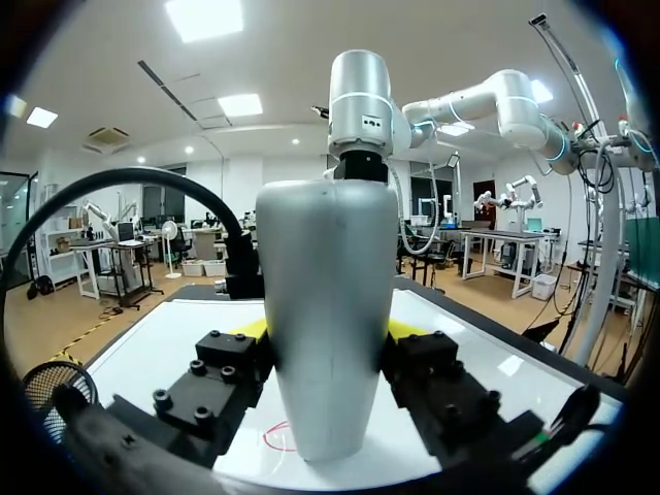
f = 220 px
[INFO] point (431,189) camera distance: 5423mm
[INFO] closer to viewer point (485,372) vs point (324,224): point (324,224)
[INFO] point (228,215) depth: 82mm
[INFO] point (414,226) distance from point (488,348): 4606mm
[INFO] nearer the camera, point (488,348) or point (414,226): point (488,348)
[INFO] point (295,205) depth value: 68mm
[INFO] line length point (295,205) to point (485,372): 282mm
